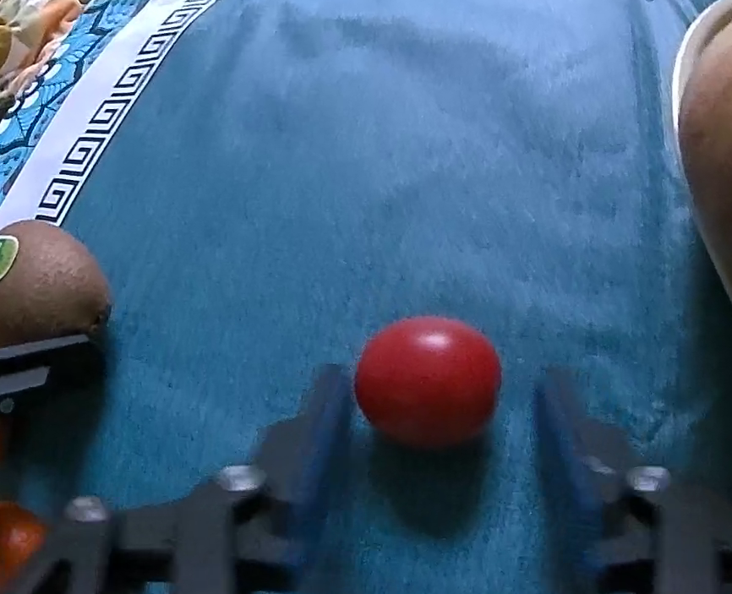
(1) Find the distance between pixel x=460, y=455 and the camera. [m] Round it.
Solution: Roughly 0.12 meters.
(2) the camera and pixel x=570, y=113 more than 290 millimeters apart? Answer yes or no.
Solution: No.
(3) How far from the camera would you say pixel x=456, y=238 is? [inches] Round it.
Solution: Roughly 6 inches.
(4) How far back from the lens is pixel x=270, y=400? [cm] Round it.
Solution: Roughly 14 centimeters.
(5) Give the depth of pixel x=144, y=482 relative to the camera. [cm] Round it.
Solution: Roughly 14 centimeters.
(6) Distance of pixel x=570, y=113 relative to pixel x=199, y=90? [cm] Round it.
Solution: Roughly 16 centimeters.
